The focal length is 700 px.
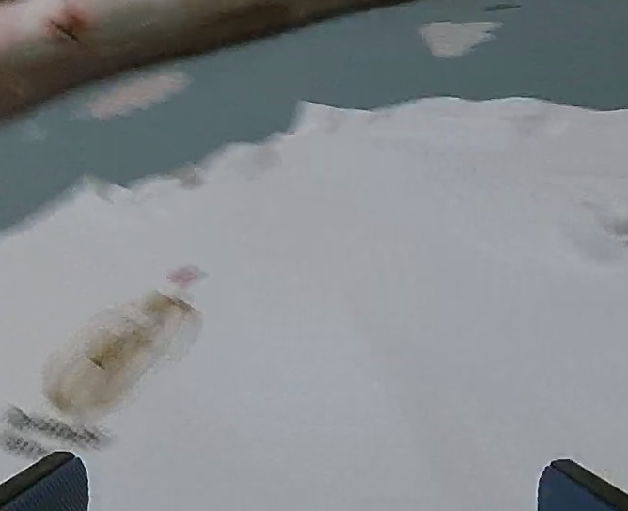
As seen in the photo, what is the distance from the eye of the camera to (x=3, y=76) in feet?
3.160

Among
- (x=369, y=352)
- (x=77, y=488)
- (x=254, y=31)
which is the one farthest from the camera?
(x=254, y=31)

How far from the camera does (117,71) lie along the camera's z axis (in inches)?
37.62

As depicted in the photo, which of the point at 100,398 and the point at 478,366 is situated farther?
the point at 100,398

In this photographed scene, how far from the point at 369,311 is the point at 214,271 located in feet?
0.340

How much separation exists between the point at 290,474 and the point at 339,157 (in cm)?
24.4

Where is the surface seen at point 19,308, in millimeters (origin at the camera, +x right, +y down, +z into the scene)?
(-174, 29, 388)

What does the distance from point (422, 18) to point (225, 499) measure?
0.637 metres

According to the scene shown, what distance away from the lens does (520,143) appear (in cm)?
37.4

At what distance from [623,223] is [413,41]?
0.431m

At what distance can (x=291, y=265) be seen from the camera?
1.069 ft

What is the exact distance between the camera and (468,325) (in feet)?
0.816

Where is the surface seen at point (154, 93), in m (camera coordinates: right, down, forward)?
(-0.185, -0.189, 0.786)

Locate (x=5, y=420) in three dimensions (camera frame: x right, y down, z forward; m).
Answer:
(-0.141, 0.073, 0.290)

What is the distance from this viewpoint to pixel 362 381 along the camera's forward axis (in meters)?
0.240

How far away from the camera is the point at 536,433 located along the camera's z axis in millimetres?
196

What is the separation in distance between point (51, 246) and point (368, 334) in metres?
0.280

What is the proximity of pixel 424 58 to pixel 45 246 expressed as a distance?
34.9 centimetres

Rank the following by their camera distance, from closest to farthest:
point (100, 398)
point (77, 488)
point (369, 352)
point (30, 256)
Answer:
point (77, 488), point (369, 352), point (100, 398), point (30, 256)

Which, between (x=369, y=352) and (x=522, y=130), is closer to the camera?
(x=369, y=352)

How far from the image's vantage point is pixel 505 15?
0.656m

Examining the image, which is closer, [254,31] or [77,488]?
[77,488]

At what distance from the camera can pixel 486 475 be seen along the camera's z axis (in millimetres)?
189
